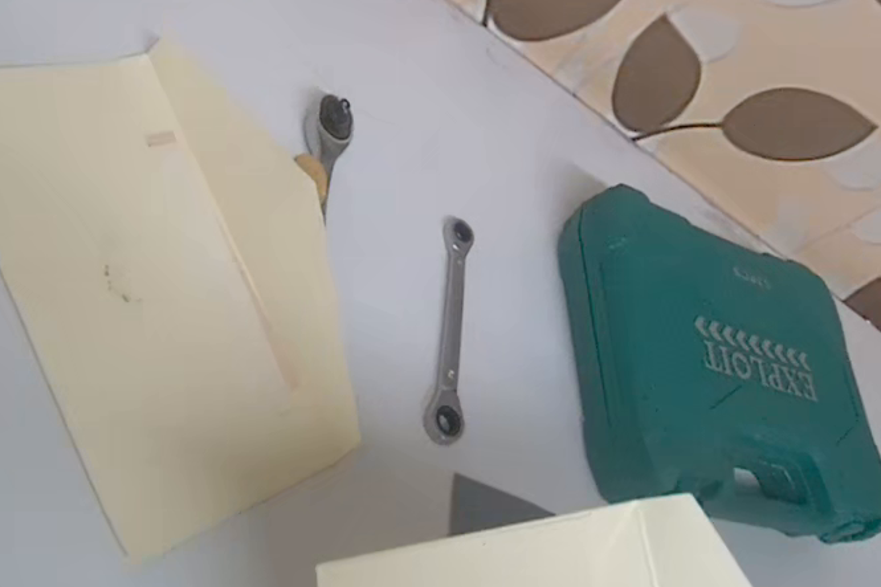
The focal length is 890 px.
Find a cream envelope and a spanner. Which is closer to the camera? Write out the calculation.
Cream envelope: at (151, 225), depth ≈ 42.3 cm
Spanner: at (443, 418), depth ≈ 47.7 cm
Depths: 42.3 < 47.7
Closer to the camera: cream envelope
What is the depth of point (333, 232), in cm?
49.0
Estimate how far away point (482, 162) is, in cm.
59.2
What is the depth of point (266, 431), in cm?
41.3
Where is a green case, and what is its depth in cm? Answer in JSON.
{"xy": [708, 330], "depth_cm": 56.7}
